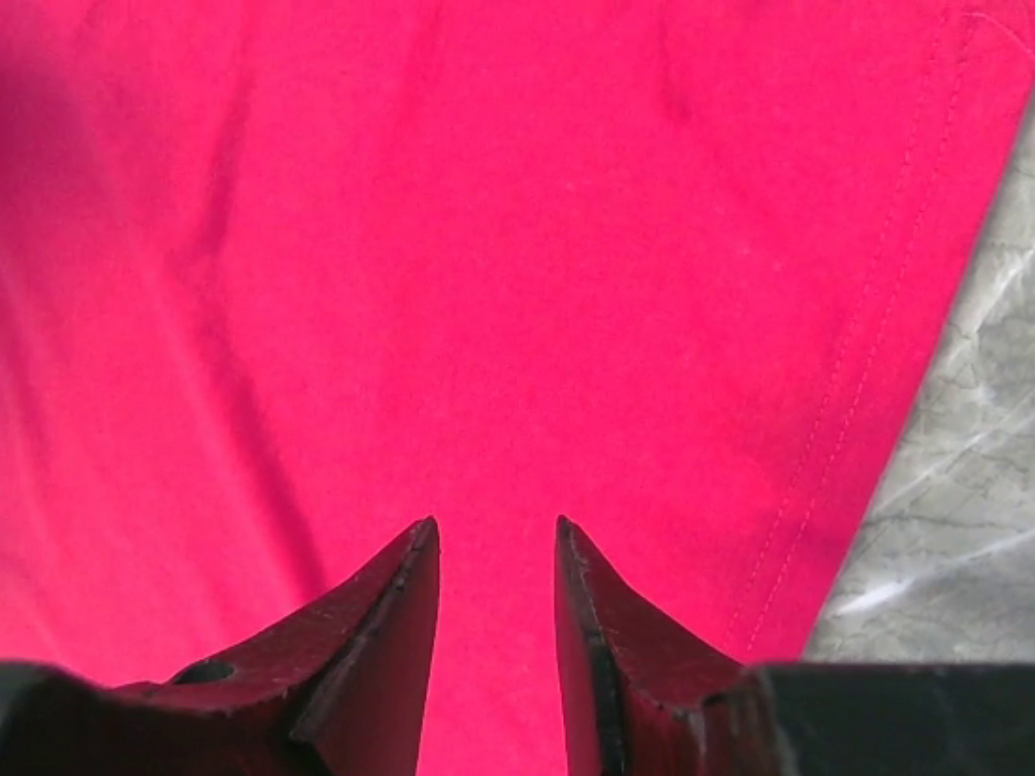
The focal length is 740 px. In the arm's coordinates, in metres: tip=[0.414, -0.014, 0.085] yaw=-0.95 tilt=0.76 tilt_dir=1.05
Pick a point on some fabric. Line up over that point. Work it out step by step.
Fabric: at (277, 280)
Going straight down, the gripper lands at: (596, 466)
Offset right in the image ≈ -0.109 m
Offset up in the image ≈ 0.054 m
Image right, in the arm's axes = (cos(yaw), sin(yaw)) = (cos(-0.95), sin(-0.95)) = (0.582, -0.813)
Image up, in the arm's axes = (-sin(yaw), cos(yaw)) = (0.813, 0.582)
Move = offset right · image right + offset up · image up = -0.109 · (0.582, -0.813) + 0.054 · (0.813, 0.582) = (-0.020, 0.120) m
Target = tip + move = (0.414, -0.014) + (-0.020, 0.120) = (0.394, 0.106) m
Distance to move = √((-0.020)² + 0.120²) = 0.122 m
Lined up to begin with (within 0.02 m)? 0.122 ≥ 0.02, so no
